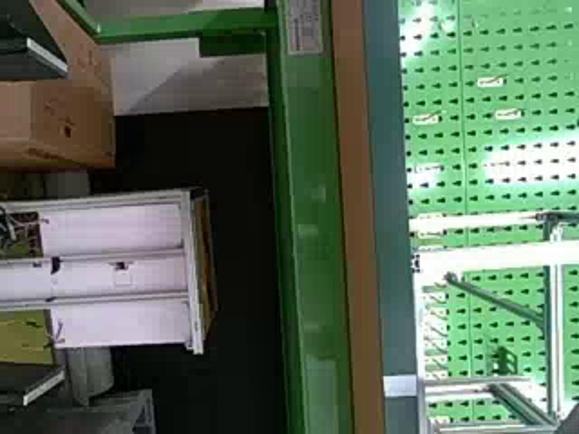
The distance from the camera to the spot at (476, 47) is 1.23 m.
The depth of the cardboard box at (51, 109) is 0.70 m.
Relative to the camera, the spot at (563, 87) sits at a depth of 1.26 m.
Looking through the camera, the white cabinet at (114, 232) is about 0.82 m away.
The camera is separated from the spot at (366, 53) by 0.34 m.
